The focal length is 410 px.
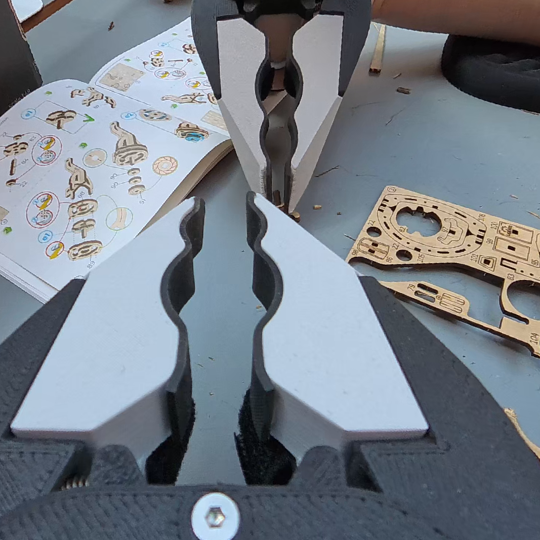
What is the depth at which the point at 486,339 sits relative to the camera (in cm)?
19.6

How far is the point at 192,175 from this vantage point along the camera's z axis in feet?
0.77

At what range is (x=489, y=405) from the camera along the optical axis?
0.07 meters

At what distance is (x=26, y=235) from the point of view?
0.680 ft

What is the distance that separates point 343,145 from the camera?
27.0cm

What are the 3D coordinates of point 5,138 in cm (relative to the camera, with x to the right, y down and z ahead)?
(-17.1, -8.5, 23.7)

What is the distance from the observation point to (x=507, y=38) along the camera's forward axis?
31.1 centimetres

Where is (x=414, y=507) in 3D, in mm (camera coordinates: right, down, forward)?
(19, 31, 60)

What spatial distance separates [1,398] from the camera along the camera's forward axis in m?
0.07

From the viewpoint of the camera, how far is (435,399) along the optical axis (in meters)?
0.07

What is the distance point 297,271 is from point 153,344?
0.04m

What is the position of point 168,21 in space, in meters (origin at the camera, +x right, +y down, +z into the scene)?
(-0.100, -0.243, 0.366)

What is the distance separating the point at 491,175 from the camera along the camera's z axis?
0.26 metres
